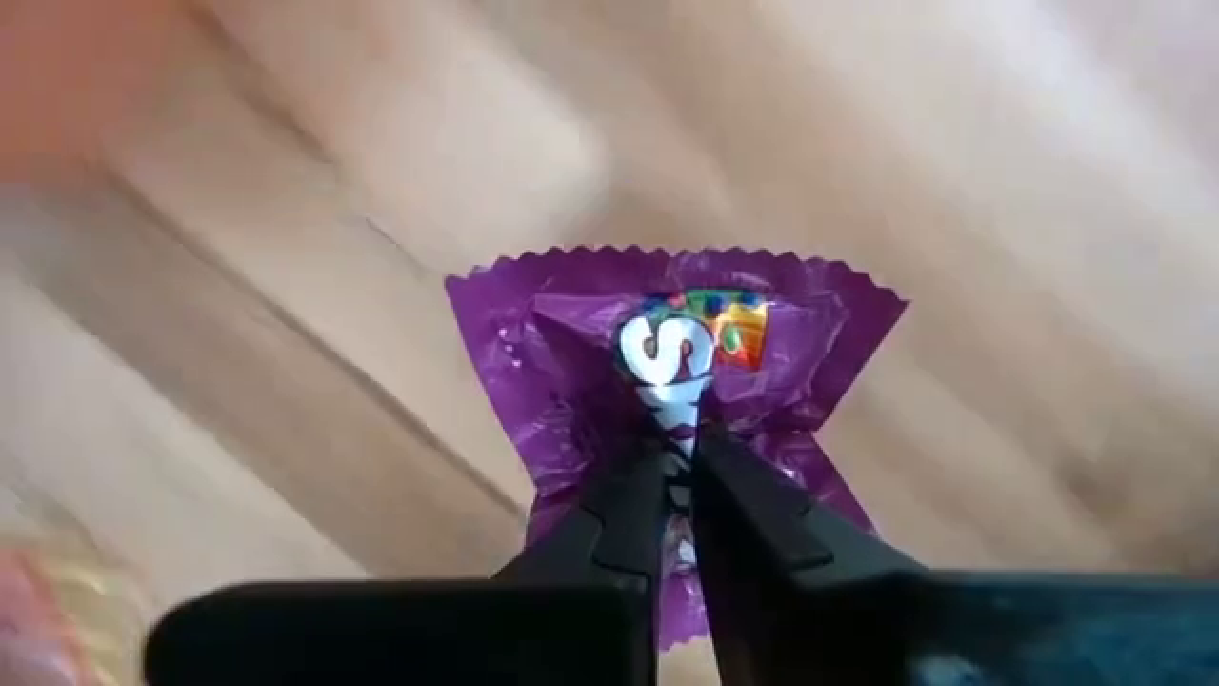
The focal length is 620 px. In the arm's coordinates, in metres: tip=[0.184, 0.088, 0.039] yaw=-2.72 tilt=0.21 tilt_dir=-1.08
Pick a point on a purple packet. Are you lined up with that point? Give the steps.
Purple packet: at (665, 382)
Going straight down, the gripper lands at: (665, 379)
Gap right in the image: about -0.003 m
Gap up in the image: about 0.013 m
Image right, in the arm's axes = (cos(yaw), sin(yaw)) = (cos(-2.72), sin(-2.72)) = (-0.912, -0.409)
Image up, in the arm's axes = (-sin(yaw), cos(yaw)) = (0.409, -0.912)
Move = gap right * image right + gap up * image up = -0.003 * (-0.912, -0.409) + 0.013 * (0.409, -0.912) = (0.008, -0.011) m
New position = tip + move = (0.184, 0.088) + (0.008, -0.011) = (0.192, 0.077) m
Length of the move = sqrt(0.008^2 + (-0.011)^2) = 0.014 m
Lined up (within 0.02 m)? 0.014 < 0.02, so yes
